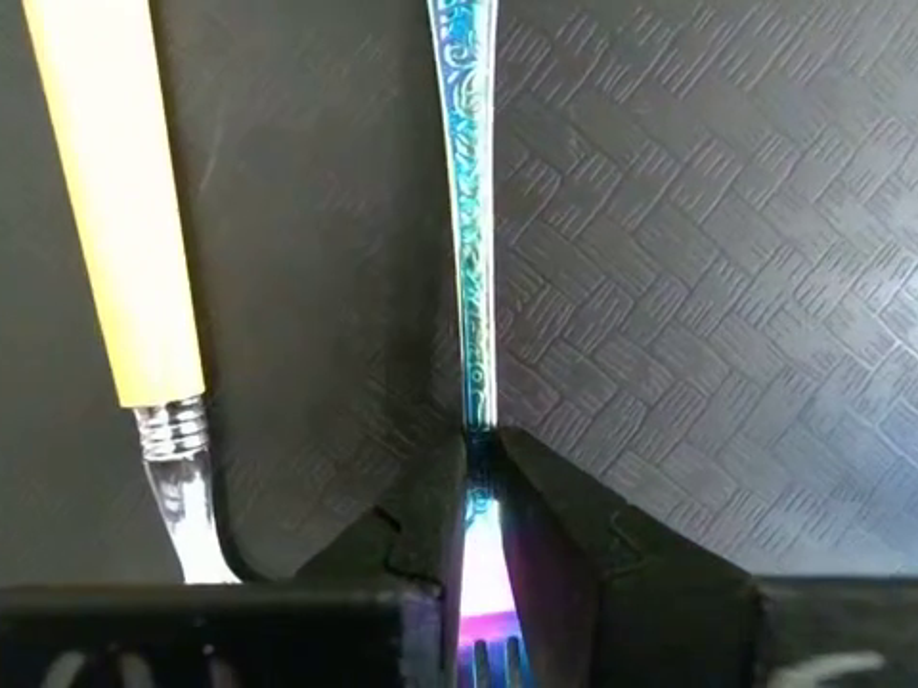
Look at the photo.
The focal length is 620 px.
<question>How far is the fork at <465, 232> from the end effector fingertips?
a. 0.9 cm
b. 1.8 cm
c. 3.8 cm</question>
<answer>c</answer>
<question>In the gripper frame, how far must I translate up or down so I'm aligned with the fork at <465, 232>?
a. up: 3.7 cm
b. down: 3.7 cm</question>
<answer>a</answer>
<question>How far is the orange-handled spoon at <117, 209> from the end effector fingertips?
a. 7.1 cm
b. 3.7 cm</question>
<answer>a</answer>
